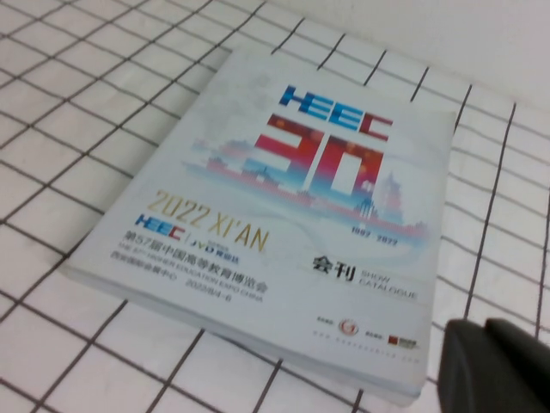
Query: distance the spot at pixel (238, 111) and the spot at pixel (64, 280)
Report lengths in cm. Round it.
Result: About 21 centimeters.
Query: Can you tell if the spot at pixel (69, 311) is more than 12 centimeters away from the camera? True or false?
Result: True.
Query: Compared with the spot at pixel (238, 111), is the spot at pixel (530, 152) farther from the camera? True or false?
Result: True.
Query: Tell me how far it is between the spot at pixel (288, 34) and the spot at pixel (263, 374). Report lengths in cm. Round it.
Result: About 41 centimeters.
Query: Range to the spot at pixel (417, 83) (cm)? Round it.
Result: About 57 centimeters.
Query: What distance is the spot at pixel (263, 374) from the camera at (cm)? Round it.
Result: About 30 centimeters.
